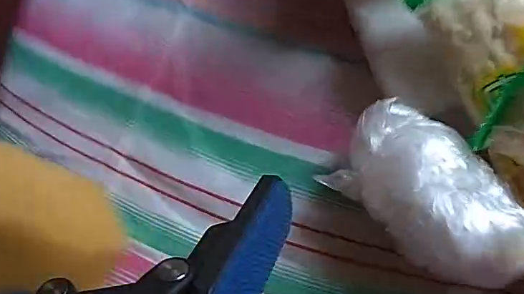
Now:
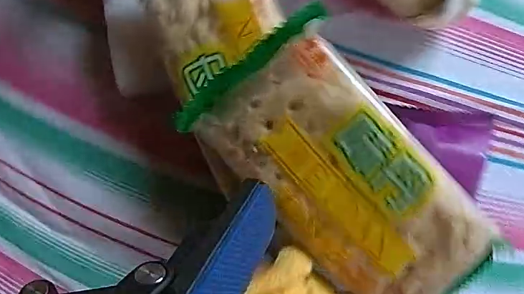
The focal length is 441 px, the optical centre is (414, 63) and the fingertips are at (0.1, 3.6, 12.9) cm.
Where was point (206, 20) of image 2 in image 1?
[500, 41]
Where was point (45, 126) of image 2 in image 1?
[297, 163]
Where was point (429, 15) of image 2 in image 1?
out of view
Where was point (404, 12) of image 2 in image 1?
out of view
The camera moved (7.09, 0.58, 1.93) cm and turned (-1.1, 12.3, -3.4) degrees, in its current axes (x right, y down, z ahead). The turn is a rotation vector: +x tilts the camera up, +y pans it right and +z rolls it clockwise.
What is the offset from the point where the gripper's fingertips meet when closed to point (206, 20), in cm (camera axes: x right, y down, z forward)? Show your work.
Match in image 1: (500, 41)
Lens distortion: too large to triangulate
Depth by eye ≈ 13.9 cm
Right of the camera ≈ -7.2 cm
Down from the camera ≈ -1.5 cm
From the fingertips = (right, down, depth) - fingertips = (-7.2, -1.5, 13.9) - (0.1, 3.6, 12.9) = (-7.3, -5.1, 1.0) cm
Between the fingers? no
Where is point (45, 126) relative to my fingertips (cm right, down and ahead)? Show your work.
Match in image 1: (297, 163)
Lens distortion: too large to triangulate
Depth by eye ≈ 13.5 cm
Right of the camera ≈ -15.5 cm
Down from the camera ≈ 2.7 cm
From the fingertips = (right, down, depth) - fingertips = (-15.5, 2.7, 13.5) - (0.1, 3.6, 12.9) = (-15.6, -0.9, 0.6) cm
Between the fingers? no
